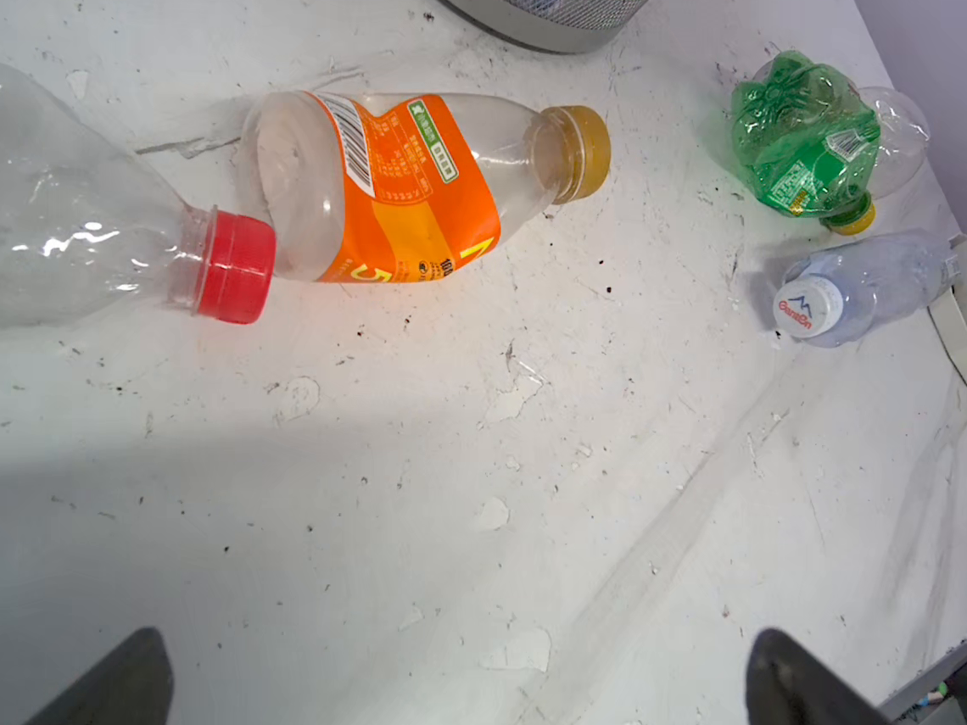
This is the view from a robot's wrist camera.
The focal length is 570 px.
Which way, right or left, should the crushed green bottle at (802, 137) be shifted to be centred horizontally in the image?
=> left
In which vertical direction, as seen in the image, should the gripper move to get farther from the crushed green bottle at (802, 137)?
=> down
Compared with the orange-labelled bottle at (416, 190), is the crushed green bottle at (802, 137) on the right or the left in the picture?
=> right
